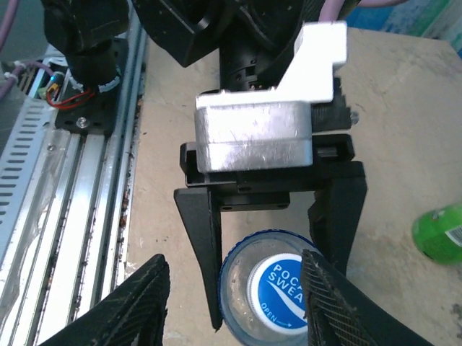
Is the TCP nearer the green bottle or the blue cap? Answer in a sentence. The blue cap is nearer.
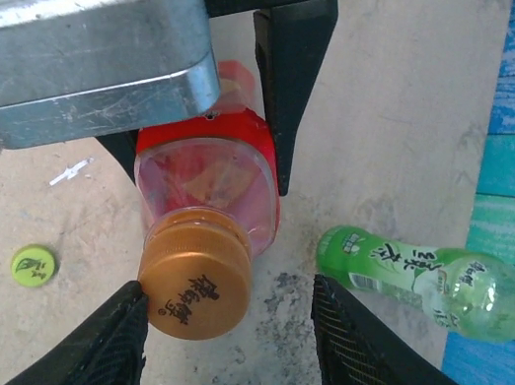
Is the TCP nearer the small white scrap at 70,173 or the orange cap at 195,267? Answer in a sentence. The orange cap is nearer.
